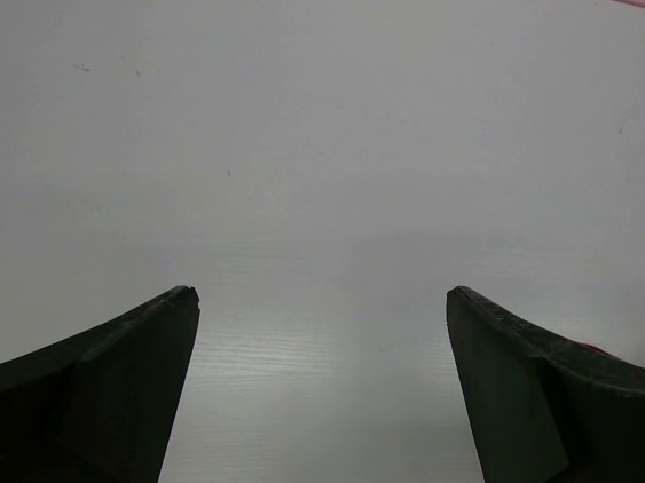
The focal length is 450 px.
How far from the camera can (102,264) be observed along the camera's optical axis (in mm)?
376

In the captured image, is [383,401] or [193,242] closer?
[383,401]

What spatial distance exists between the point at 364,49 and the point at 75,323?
359 millimetres

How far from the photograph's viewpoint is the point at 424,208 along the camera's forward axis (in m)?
0.387

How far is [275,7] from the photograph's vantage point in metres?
0.463

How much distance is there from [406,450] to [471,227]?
0.616ft

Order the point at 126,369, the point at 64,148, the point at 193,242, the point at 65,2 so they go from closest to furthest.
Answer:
the point at 126,369 < the point at 193,242 < the point at 64,148 < the point at 65,2

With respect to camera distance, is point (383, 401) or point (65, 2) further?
point (65, 2)

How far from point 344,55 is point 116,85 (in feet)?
0.727

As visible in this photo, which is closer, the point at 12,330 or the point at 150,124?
the point at 12,330

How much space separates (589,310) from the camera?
35.6 cm

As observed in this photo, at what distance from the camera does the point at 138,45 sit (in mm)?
450

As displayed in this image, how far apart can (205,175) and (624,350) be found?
37.8 centimetres

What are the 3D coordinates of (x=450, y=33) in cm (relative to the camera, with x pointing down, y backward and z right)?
(-21.1, -45.0, 13.1)

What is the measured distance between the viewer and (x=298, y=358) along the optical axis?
348mm

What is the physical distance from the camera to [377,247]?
37.7cm

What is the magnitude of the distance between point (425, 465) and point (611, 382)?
29.4 cm

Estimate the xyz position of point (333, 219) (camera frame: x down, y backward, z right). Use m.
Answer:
(-0.019, -0.386, 0.010)

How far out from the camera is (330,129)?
0.415 metres

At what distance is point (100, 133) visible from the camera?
0.418 meters

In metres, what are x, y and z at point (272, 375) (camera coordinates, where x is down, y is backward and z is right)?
(0.103, -0.344, -0.038)

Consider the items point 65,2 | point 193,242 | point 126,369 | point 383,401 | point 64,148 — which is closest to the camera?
point 126,369

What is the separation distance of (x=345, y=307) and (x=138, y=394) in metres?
0.262
